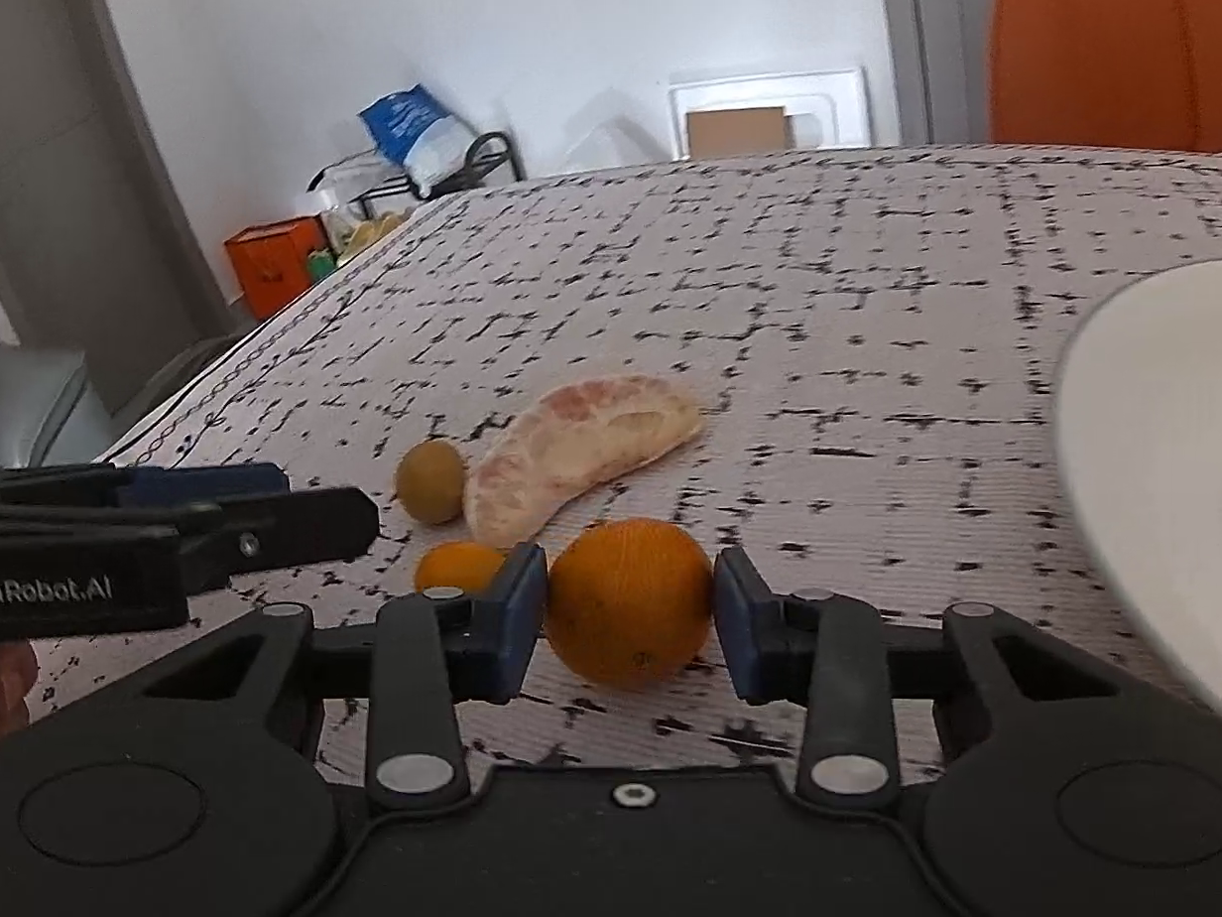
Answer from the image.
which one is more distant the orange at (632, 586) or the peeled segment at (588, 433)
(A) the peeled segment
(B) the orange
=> A
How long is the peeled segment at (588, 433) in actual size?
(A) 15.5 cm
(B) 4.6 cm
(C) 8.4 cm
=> C
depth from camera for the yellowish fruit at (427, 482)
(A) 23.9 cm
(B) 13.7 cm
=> A
